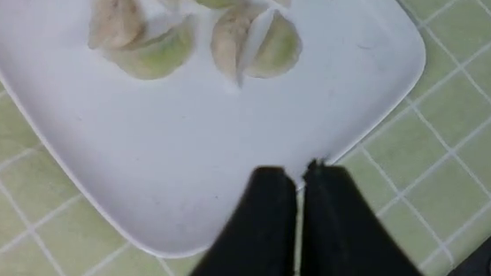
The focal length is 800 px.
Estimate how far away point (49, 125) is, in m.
0.468
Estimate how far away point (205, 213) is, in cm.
46.9
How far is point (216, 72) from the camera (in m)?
0.507
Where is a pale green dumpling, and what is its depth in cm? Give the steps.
Location: (149, 58)
Edge pixels: (123, 70), (194, 38)
Apparent size = √((194 - 123)² + (70 - 38)²) = 78 px
Actual size ≈ 4.9 cm
Distance from the camera = focal length × actual size / apparent size = 800 × 4.9 / 78 = 50.3 cm
